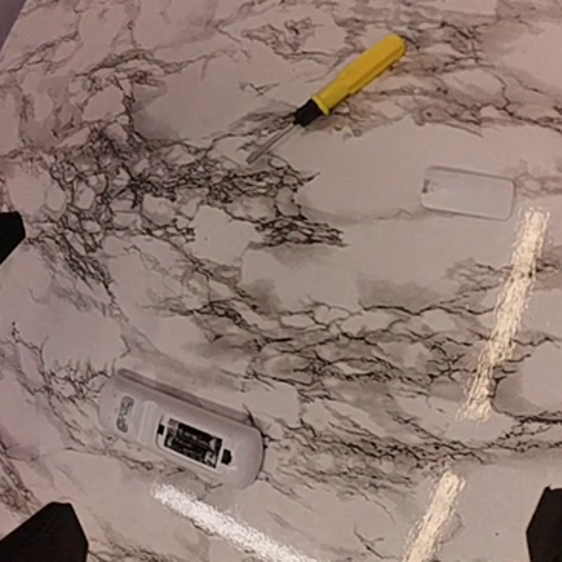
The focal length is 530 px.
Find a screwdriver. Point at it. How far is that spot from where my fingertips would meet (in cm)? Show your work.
Where the fingertips would meet: at (309, 532), depth ~ 9.4 cm
Screwdriver: at (376, 59), depth ~ 36.5 cm
Ahead = object depth - fingertip depth = 36.5 - 9.4 = 27.1 cm
Right of the fingertips ~ 5.5 cm
Down from the fingertips ~ -20.2 cm
Straight-line distance = sqrt(ahead**2 + right**2 + down**2) = sqrt(27.1**2 + 5.5**2 + (-20.2)**2) = 34.2 cm
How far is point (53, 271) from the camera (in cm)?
46.4
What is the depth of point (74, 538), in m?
0.089
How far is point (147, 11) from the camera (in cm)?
49.5
